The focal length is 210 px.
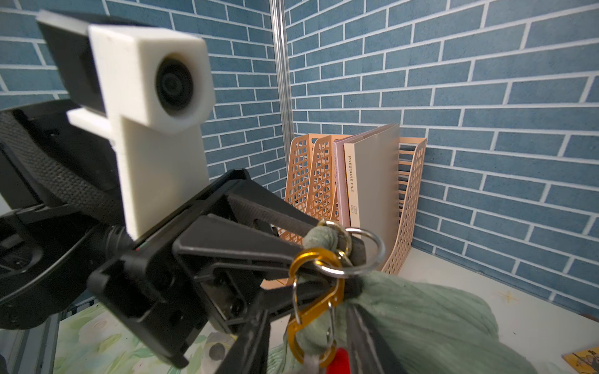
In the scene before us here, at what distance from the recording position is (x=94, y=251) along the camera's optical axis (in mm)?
140

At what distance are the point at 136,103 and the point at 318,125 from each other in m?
0.699

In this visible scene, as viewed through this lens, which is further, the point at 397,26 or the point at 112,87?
the point at 397,26

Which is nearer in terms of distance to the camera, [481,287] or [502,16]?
[502,16]

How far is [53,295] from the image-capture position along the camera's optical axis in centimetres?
13.8

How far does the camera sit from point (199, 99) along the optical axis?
8.8cm

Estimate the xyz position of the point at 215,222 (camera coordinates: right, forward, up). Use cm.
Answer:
(-4.5, 10.8, -1.4)

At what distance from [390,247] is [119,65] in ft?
1.684

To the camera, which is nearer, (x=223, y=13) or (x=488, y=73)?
(x=488, y=73)

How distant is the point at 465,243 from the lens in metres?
0.516

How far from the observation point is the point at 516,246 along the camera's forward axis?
0.447 metres

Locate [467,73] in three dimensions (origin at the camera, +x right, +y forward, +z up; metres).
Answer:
(0.327, 0.417, 0.224)

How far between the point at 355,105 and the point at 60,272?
2.080 feet

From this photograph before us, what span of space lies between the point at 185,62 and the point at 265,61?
0.735 metres

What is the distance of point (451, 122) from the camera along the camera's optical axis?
18.13 inches

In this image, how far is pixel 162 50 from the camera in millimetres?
72

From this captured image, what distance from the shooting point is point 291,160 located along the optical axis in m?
0.615

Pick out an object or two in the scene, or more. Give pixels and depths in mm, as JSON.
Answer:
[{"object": "gold S-shaped metal clip", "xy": [311, 292], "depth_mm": 98}]
